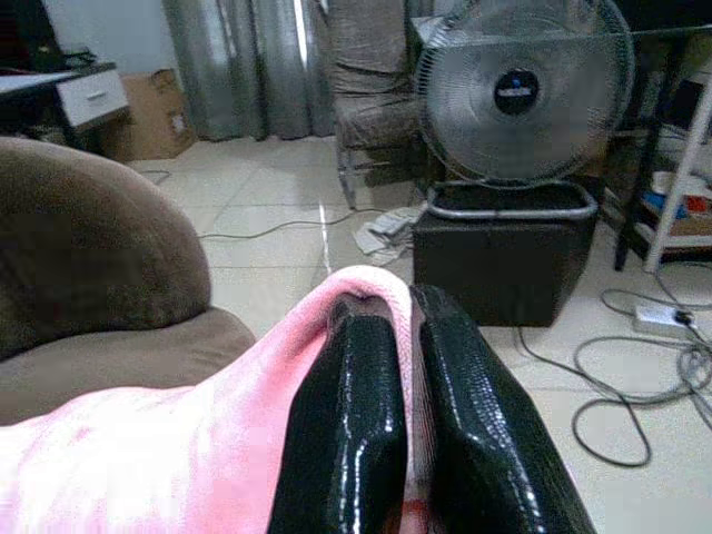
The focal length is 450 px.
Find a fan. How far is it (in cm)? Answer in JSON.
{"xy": [525, 80], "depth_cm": 93.2}
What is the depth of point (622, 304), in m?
1.23
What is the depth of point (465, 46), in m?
0.97
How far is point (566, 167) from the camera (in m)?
1.01
